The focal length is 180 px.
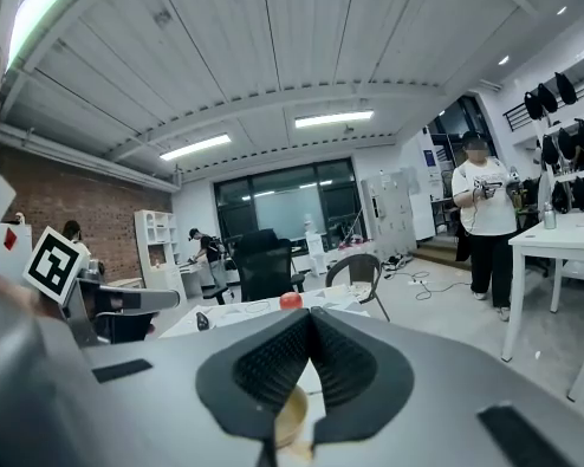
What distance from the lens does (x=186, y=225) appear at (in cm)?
407.0

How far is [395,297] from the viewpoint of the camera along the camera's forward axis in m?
1.925

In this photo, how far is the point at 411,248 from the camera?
3370 mm

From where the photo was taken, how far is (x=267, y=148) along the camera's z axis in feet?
12.102

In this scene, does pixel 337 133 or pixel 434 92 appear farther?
pixel 337 133

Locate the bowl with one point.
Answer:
[287, 419]

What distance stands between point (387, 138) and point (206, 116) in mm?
4002

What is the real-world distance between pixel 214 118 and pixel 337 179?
3.019m

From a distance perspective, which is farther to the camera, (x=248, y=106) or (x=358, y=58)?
(x=248, y=106)

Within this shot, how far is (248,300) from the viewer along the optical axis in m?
1.471

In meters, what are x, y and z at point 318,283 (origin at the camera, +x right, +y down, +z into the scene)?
(0.476, 0.912, 3.188)

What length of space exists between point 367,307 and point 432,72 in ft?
11.276

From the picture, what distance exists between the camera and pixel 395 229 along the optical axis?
339.1 centimetres

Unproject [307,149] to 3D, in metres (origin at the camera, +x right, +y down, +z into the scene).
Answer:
(0.352, -1.952, 3.874)

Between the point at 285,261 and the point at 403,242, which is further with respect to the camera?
the point at 403,242

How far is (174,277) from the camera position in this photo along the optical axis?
124.23 inches

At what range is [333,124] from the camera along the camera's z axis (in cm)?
307.1

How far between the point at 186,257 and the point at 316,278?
3.101 m
